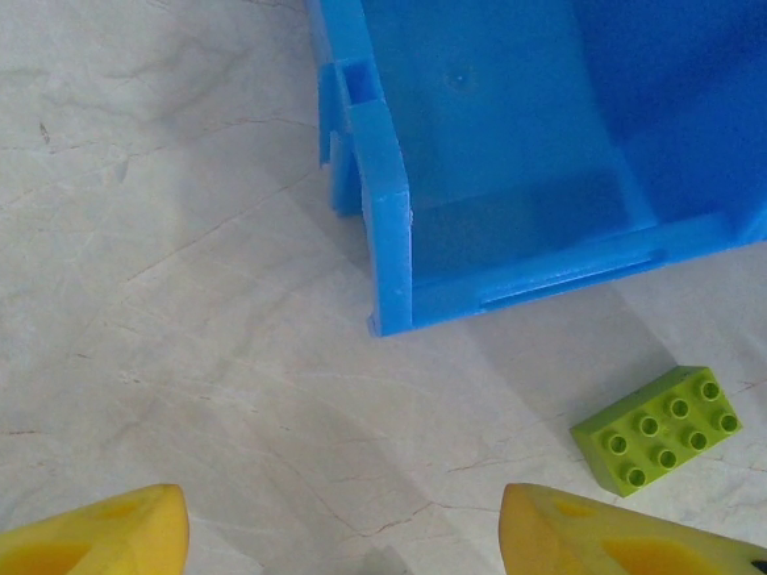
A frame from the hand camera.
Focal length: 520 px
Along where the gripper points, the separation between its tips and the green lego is 0.115 m.
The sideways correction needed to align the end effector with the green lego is 0.150 m right.
